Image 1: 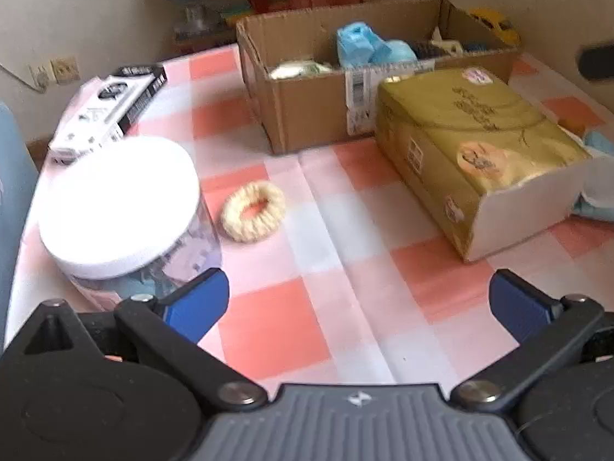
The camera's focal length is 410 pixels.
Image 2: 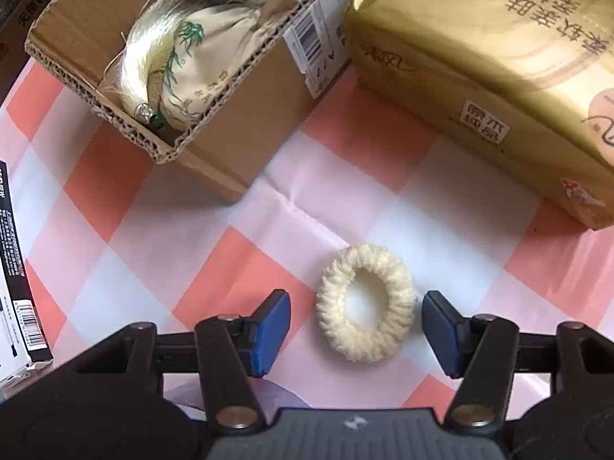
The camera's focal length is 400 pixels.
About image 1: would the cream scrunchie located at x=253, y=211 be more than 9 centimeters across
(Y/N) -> N.
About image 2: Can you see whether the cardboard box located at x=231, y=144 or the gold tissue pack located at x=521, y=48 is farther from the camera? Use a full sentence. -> Comparing how far the cardboard box located at x=231, y=144 and the gold tissue pack located at x=521, y=48 are from the camera, the farther is the cardboard box.
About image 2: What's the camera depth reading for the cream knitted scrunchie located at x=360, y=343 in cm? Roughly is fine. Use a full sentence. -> The camera sees the cream knitted scrunchie located at x=360, y=343 at a depth of 15 centimeters.
